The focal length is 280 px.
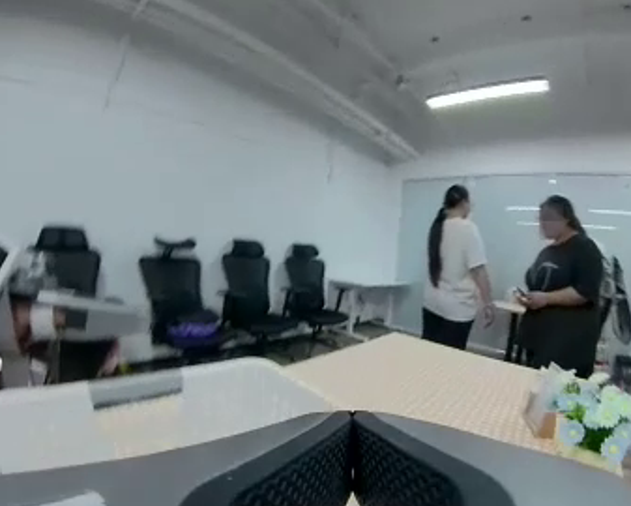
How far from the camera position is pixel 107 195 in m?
1.888

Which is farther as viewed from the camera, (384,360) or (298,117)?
(298,117)

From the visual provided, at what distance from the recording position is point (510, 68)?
2576 millimetres

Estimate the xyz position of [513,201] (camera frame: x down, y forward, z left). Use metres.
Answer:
(-0.669, 2.966, -2.426)

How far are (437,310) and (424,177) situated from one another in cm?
268.2

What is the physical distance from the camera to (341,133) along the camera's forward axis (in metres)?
3.510

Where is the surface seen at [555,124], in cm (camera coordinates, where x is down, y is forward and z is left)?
(-163.8, 259.0, -287.2)

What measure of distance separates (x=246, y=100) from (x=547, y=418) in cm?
311.7

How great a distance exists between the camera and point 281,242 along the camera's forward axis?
9.710 ft

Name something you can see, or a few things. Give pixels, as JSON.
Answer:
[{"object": "basket", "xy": [128, 413]}]

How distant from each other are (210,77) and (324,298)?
103.39 inches

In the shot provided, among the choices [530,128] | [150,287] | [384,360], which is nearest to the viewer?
[384,360]

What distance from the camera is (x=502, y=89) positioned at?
2.082m

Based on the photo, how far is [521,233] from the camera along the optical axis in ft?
9.475

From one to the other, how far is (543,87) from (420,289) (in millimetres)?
2914

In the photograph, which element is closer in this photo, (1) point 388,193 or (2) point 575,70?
(2) point 575,70

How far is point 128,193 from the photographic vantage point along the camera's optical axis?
199.2cm

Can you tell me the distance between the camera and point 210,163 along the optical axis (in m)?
2.441
